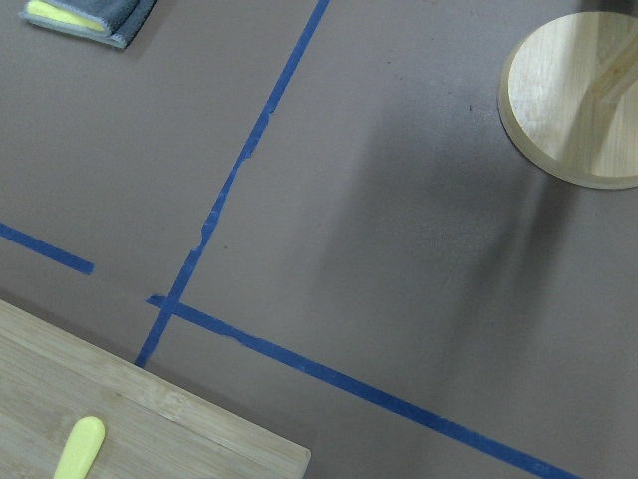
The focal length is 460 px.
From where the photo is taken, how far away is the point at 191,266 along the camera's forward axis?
1.163 feet

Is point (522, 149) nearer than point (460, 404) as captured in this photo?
No

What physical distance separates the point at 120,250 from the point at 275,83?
0.616 feet

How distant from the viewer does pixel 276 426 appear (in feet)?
1.04

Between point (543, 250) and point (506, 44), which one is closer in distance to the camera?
point (543, 250)

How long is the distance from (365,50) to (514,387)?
288 millimetres

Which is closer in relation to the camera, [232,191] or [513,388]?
[513,388]

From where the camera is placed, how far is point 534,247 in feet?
1.10

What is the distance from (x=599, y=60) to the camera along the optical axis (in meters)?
0.36

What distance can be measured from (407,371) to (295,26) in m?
0.30

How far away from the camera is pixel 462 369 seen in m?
0.32

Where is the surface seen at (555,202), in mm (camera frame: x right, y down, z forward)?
(175, -27, 342)

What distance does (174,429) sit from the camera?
12.16 inches

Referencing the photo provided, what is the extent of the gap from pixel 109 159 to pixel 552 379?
0.38 meters

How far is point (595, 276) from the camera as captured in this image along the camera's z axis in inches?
12.77

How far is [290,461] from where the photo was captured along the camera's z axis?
0.30m

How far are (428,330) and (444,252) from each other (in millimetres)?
58

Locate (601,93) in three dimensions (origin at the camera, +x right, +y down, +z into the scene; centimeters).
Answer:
(21.2, -10.9, 34.6)

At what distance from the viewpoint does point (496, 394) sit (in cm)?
31.0

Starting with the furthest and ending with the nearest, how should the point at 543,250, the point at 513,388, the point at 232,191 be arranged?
the point at 232,191 → the point at 543,250 → the point at 513,388

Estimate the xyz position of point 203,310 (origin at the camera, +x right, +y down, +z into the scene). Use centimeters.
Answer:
(-8.7, 5.4, 34.4)

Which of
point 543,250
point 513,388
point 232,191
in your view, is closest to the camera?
point 513,388

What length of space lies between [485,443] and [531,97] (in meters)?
0.26
